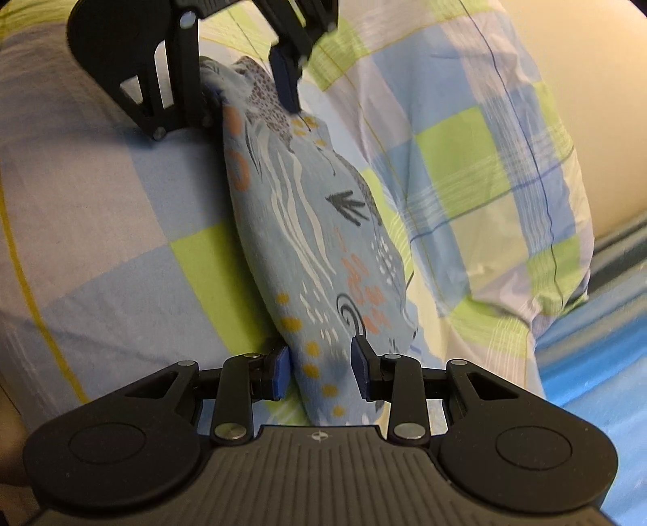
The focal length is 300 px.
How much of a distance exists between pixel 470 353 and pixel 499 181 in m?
0.307

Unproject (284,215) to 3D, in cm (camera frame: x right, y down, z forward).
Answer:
(-2.1, -3.4, 16.7)

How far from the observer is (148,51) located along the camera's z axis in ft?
0.253

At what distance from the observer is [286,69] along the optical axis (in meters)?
0.136

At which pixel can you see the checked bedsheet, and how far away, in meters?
(101, 251), 0.091 meters

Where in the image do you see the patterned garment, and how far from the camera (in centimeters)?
(307, 227), 19.1 centimeters

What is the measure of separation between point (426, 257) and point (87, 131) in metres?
0.548

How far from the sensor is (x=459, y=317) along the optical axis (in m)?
0.534

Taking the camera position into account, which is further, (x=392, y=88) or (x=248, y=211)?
(x=392, y=88)

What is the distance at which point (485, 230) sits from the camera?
19.83 inches

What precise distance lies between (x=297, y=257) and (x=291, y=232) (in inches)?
0.84

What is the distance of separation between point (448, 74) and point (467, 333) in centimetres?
45.2

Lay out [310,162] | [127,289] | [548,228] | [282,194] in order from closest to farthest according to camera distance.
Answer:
[127,289], [282,194], [310,162], [548,228]

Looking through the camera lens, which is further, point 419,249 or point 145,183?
point 419,249

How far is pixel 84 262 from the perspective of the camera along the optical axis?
0.278ft

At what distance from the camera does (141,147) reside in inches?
4.46

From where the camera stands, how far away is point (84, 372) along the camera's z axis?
0.076 m

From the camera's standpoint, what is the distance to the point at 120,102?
0.088 metres

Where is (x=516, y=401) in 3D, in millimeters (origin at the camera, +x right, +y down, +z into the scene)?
(49, 32, 60)
